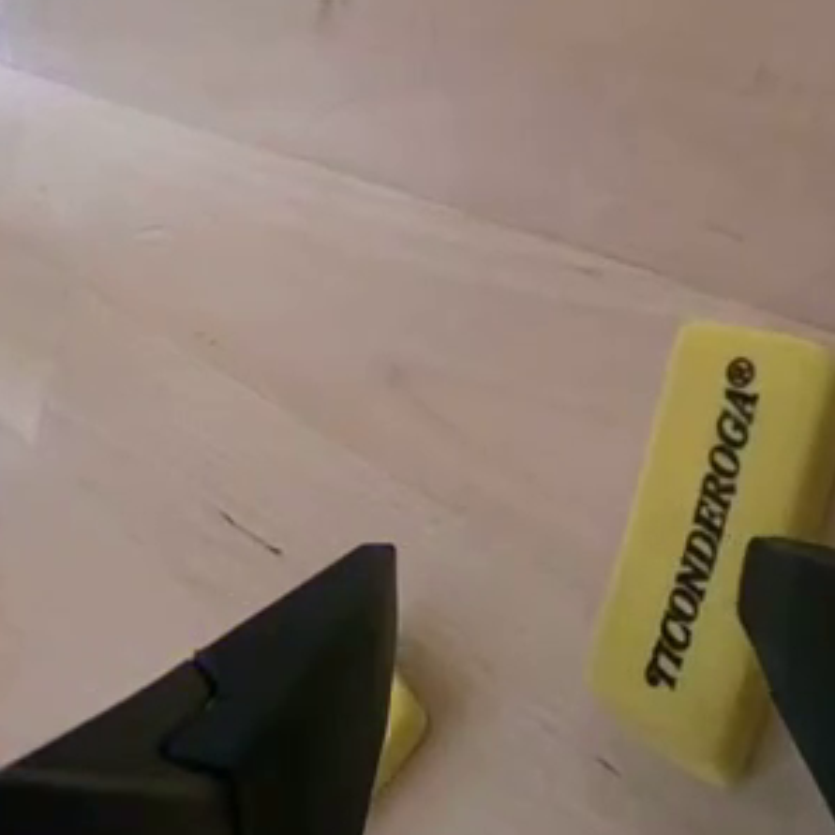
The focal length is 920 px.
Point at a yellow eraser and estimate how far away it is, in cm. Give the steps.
Position in the image: (749, 423)
Edges: (661, 752), (775, 332)
Size in pixels = √((775 - 661)² + (752 - 332)²) = 435 px
Actual size ≈ 5.4 cm
Depth = focal length × actual size / size in pixels = 920 × 5.4 / 435 = 11.4 cm
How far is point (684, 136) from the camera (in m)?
0.124
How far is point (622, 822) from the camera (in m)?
0.124
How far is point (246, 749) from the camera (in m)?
0.064
